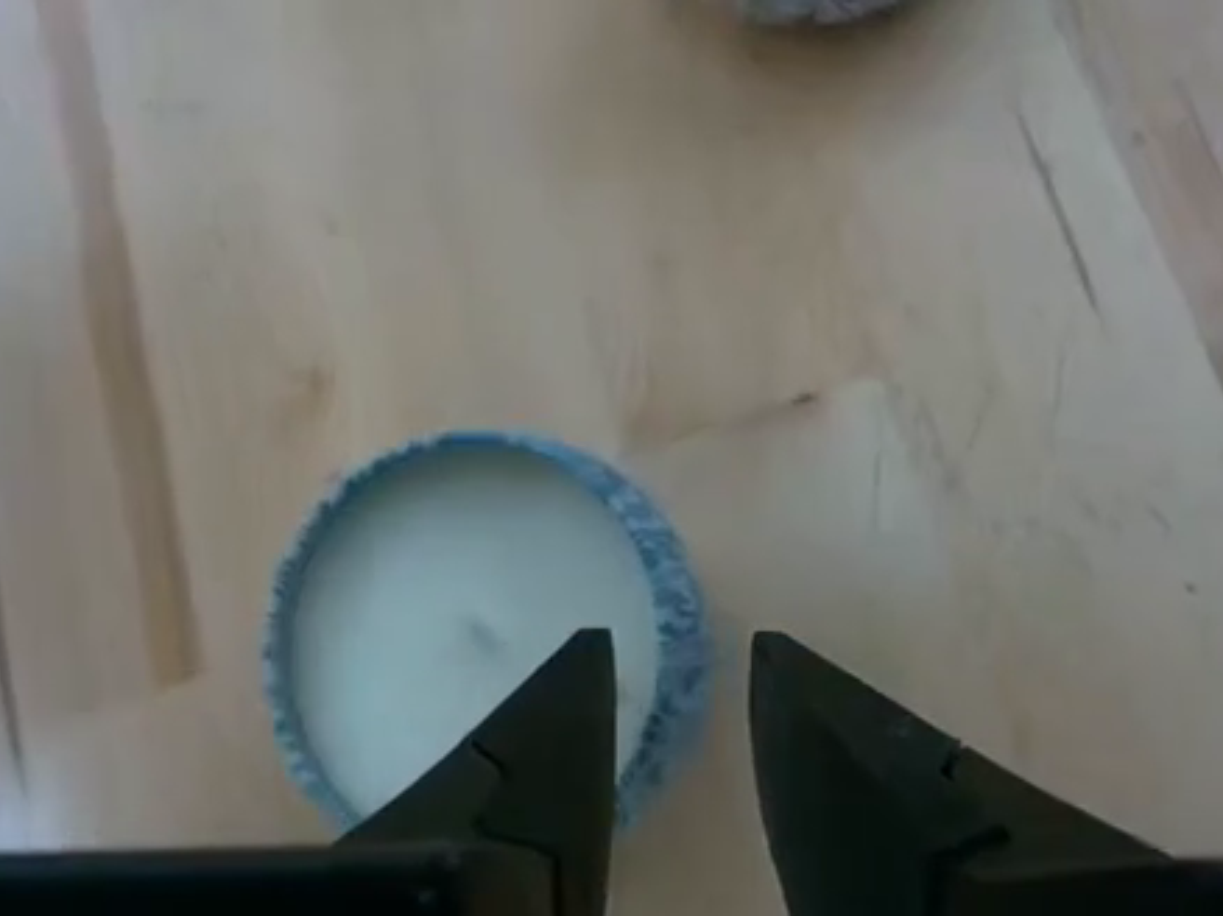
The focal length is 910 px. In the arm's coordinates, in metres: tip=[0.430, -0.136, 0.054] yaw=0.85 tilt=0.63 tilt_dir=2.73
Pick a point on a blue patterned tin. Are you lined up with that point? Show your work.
Blue patterned tin: at (481, 663)
Spot straight below the gripper: (692, 669)
Offset right in the picture ~ -0.028 m
Offset up in the picture ~ 0.001 m
Picture right, in the arm's axes = (cos(yaw), sin(yaw)) = (cos(0.85), sin(0.85)) = (0.660, 0.751)
Picture up, in the arm's axes = (-sin(yaw), cos(yaw)) = (-0.751, 0.660)
Move = offset right * picture right + offset up * picture up = -0.028 * (0.660, 0.751) + 0.001 * (-0.751, 0.660) = (-0.019, -0.020) m
Goal = tip + move = (0.430, -0.136) + (-0.019, -0.020) = (0.411, -0.156) m
Distance to move = sqrt((-0.019)**2 + (-0.020)**2) = 0.028 m
Lined up (within 0.02 m)? 0.028 >= 0.02, so no
